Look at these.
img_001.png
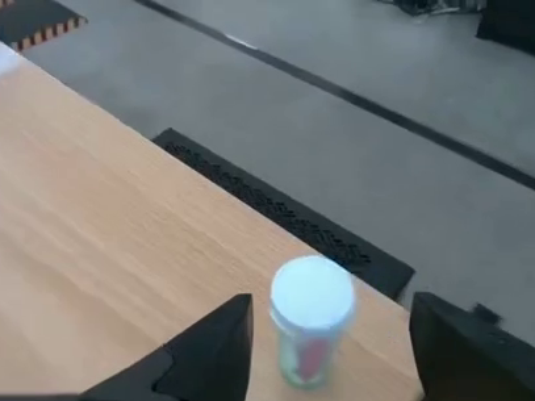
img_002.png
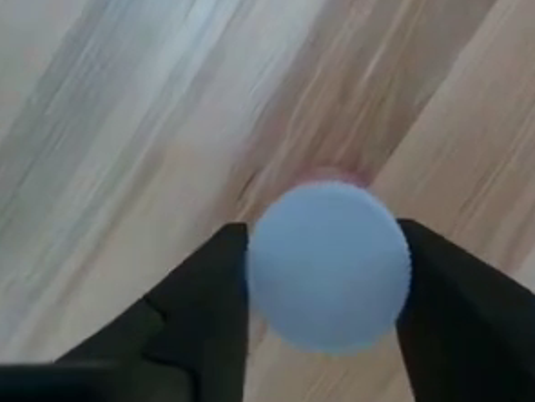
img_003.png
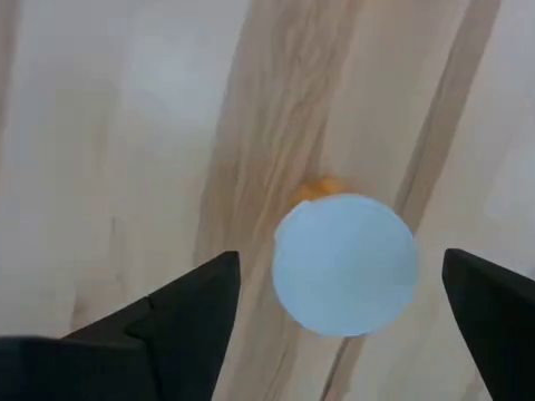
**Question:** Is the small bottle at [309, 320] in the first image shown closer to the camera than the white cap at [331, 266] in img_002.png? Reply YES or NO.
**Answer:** NO

